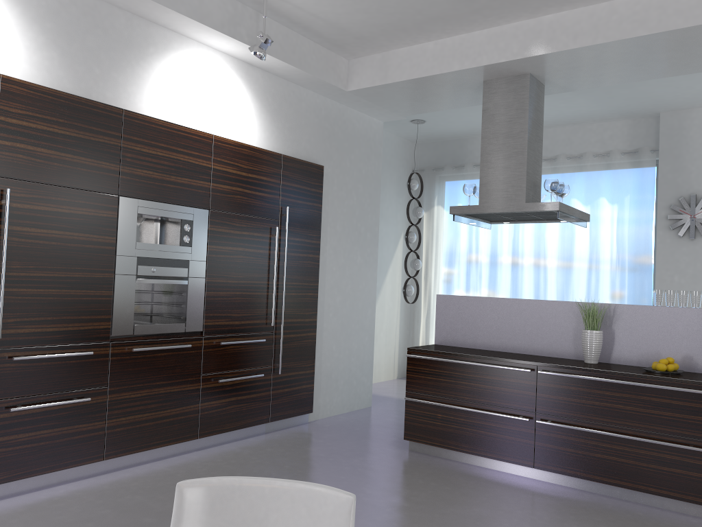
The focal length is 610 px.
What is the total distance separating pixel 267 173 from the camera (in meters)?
5.32

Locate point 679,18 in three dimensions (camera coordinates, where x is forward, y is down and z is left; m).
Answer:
(4.15, -1.67, -2.24)

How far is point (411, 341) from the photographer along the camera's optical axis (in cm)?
902

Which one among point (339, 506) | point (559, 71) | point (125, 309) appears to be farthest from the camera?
point (559, 71)

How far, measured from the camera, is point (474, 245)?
8456 millimetres

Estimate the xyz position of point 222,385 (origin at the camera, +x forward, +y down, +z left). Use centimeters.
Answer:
(494, 99, 104)

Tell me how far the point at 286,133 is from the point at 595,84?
2.77 metres

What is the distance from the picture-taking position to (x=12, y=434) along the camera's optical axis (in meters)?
3.62

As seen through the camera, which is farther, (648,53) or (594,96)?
(594,96)

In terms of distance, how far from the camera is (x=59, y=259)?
3837mm

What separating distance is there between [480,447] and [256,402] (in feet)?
6.29

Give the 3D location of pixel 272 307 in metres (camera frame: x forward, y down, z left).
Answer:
(5.34, 0.38, 0.69)

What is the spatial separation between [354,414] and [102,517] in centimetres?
325

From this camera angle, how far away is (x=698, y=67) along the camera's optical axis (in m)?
4.84

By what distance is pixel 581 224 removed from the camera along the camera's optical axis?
17.9 ft

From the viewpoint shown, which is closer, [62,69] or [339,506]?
[339,506]

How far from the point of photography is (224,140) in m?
4.91

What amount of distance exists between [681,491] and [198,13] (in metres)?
4.57

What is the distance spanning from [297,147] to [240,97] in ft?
2.60

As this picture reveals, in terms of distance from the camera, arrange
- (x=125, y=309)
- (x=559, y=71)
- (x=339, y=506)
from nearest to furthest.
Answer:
(x=339, y=506) → (x=125, y=309) → (x=559, y=71)

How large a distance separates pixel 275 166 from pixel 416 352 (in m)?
2.04

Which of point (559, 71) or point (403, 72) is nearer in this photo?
point (559, 71)

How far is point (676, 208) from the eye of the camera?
6874 millimetres
